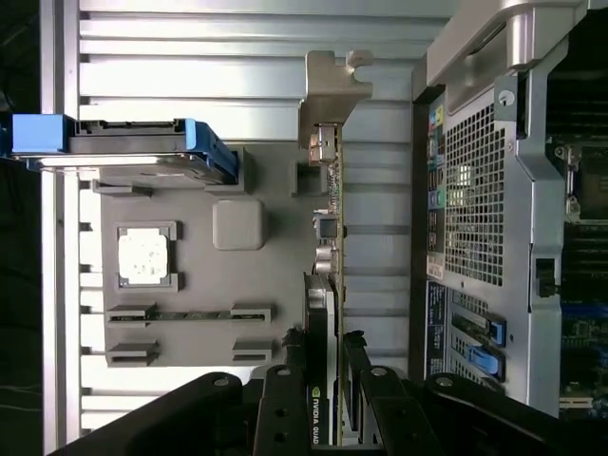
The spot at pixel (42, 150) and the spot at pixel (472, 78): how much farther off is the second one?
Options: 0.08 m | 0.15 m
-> 0.08 m
